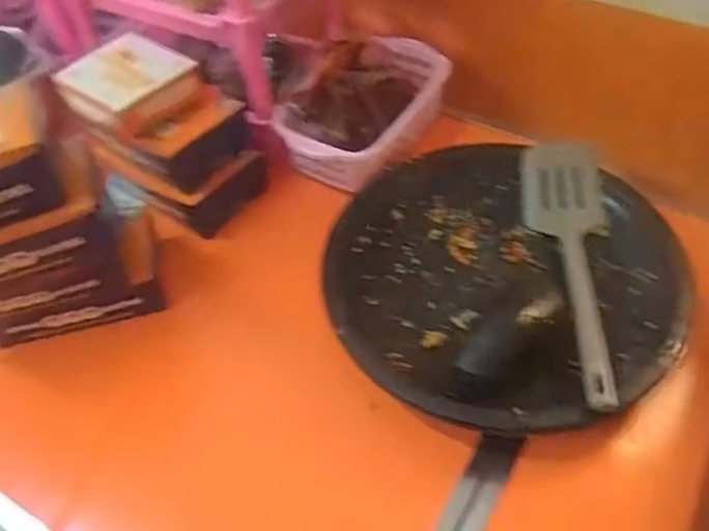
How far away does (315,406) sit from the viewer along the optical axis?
70.3cm

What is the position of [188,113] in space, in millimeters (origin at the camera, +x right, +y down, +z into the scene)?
(-185, -169, 720)

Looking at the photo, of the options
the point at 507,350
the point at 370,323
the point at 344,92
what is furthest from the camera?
the point at 344,92

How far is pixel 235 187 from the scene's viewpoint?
75.1cm

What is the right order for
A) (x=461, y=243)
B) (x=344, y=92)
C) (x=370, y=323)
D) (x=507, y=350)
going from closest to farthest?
(x=507, y=350)
(x=370, y=323)
(x=461, y=243)
(x=344, y=92)

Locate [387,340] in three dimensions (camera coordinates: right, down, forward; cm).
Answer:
(3.1, 7.1, 61.2)

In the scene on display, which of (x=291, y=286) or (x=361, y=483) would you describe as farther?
(x=291, y=286)

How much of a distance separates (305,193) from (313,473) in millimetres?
310

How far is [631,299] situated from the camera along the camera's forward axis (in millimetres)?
608

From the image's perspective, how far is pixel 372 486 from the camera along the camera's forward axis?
0.661 metres

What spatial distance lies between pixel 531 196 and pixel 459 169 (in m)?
0.086

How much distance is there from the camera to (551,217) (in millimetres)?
706

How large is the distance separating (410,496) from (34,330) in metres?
0.418

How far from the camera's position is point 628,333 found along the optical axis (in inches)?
23.43

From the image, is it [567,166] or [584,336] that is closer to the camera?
[584,336]

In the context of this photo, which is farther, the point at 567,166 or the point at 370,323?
the point at 567,166

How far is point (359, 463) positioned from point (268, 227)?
11.14 inches

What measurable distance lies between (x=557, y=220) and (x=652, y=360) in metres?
0.197

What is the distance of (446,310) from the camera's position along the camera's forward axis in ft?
2.101

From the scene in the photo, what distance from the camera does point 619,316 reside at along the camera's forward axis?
606 millimetres

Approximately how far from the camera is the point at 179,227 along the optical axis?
74.3cm

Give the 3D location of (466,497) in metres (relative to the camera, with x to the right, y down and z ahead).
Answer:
(0.094, 0.193, 0.539)

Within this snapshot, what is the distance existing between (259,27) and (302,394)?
398mm
